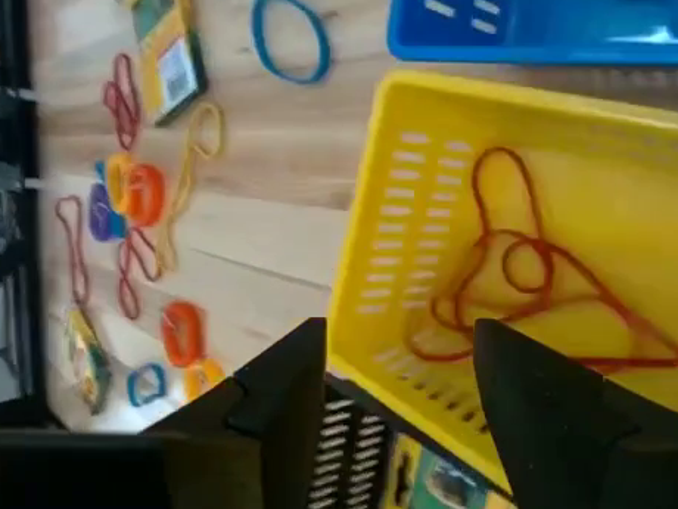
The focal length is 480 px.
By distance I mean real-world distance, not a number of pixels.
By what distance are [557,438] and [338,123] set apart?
214mm

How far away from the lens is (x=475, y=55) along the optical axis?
139mm

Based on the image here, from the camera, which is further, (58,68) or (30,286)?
(30,286)

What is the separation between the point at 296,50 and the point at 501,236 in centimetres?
16.2

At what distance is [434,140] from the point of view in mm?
183

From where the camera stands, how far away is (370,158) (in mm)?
169

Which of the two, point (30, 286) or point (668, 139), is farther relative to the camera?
point (30, 286)

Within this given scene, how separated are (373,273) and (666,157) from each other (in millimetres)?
106

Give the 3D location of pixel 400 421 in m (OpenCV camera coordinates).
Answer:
(0.024, 0.064, 0.183)

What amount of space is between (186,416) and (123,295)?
1.471 feet

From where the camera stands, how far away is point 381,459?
0.754 feet

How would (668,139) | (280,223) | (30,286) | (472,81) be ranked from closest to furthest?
(668,139) < (472,81) < (280,223) < (30,286)

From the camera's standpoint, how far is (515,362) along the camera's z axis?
8.1cm

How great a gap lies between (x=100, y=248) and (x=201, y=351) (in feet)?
0.66

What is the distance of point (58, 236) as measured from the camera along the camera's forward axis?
582 millimetres

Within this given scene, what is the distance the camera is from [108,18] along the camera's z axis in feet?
1.44

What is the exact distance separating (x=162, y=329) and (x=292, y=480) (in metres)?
0.36

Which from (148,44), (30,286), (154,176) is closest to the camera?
(148,44)

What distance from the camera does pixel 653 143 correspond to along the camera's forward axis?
5.12 inches

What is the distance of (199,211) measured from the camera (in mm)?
360

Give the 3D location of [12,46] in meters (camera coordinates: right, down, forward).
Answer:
(-0.397, -0.253, 0.592)

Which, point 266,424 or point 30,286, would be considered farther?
point 30,286

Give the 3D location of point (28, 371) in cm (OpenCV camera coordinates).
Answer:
(-42.3, 15.9, 66.4)
